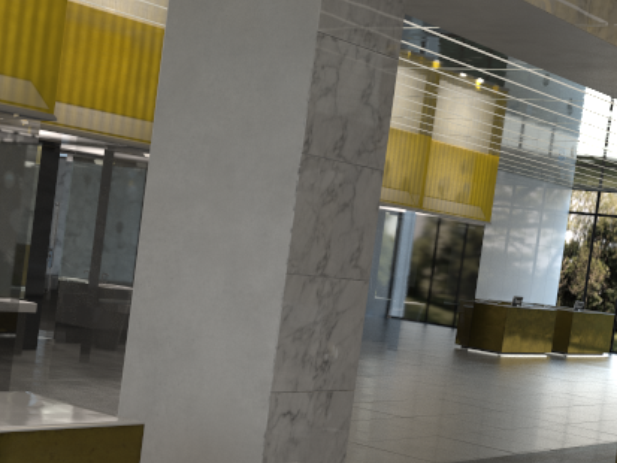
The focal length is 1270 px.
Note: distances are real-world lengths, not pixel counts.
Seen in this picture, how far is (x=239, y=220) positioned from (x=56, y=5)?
275 inches

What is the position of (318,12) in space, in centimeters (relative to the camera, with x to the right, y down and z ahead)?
(6, -179, 1077)

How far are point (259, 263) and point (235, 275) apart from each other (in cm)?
26

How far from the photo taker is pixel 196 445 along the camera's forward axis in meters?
11.1

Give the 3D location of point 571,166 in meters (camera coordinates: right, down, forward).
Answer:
(7.66, -1.91, 40.90)

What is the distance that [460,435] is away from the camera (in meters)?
20.3

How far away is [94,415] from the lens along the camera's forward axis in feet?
30.8

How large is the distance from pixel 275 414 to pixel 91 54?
34.0 feet

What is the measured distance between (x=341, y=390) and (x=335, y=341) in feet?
1.62

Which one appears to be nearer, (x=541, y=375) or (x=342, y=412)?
(x=342, y=412)

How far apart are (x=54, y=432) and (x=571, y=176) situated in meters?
38.0

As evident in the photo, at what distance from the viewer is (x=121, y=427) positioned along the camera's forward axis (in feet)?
30.3

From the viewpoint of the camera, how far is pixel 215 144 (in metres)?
11.2

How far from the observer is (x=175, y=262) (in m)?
11.4

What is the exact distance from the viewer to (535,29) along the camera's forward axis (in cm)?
1542

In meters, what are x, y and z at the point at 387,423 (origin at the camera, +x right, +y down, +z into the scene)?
(1.17, 3.01, 20.47)

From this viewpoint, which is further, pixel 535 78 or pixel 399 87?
pixel 399 87

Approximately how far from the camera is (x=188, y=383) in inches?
440

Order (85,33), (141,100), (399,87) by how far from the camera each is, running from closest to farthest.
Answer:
1. (85,33)
2. (141,100)
3. (399,87)

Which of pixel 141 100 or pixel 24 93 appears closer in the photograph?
pixel 24 93

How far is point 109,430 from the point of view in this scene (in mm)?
9111

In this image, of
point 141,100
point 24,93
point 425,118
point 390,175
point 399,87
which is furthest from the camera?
point 390,175

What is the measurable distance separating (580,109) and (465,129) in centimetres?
627
